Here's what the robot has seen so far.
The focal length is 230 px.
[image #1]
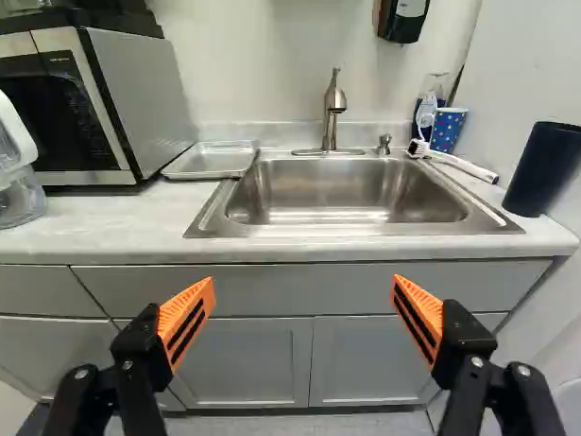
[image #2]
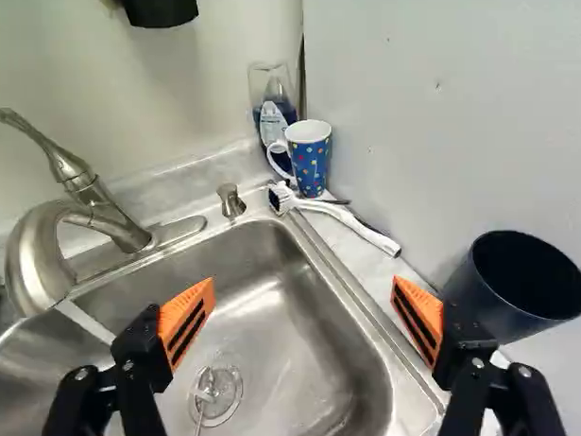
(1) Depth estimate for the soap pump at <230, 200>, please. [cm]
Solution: 48.2 cm
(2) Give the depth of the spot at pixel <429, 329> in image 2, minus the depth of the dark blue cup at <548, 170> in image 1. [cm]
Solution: -25.9 cm
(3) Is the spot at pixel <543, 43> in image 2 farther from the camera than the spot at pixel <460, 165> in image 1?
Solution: No
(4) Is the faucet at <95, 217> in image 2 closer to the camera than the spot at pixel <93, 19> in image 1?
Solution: Yes
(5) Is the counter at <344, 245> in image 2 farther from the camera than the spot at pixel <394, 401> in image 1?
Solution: No
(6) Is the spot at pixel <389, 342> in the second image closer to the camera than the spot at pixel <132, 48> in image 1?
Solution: Yes
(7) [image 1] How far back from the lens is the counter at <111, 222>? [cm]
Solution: 46.4 cm
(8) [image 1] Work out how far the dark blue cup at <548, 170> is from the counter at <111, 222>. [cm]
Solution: 82.9 cm
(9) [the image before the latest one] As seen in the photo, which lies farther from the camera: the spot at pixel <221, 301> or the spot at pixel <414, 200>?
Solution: The spot at pixel <414, 200>
